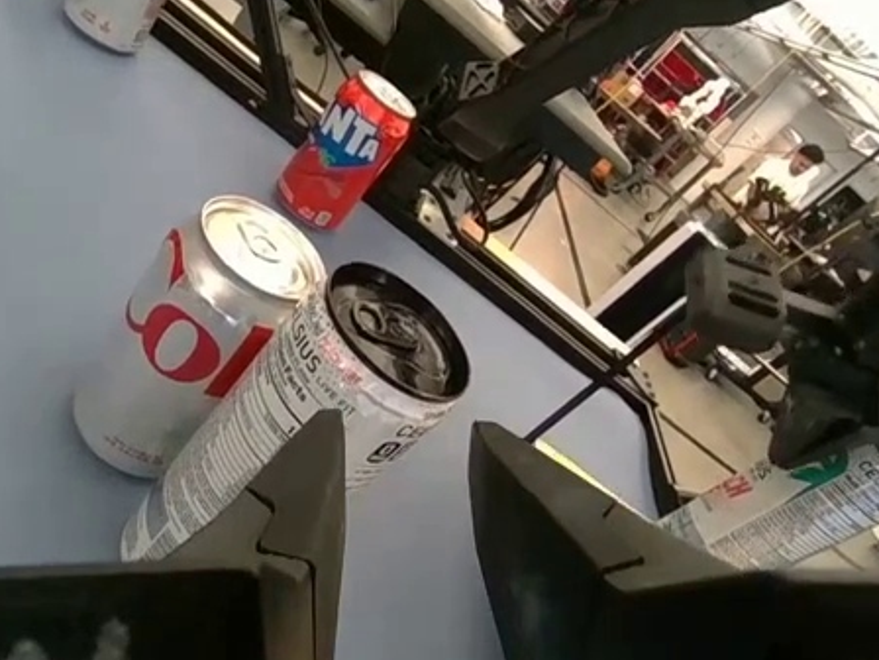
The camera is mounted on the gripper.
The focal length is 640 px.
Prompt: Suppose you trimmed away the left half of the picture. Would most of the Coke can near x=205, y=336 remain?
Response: no

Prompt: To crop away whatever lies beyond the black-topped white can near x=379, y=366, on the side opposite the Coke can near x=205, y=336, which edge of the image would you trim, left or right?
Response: right

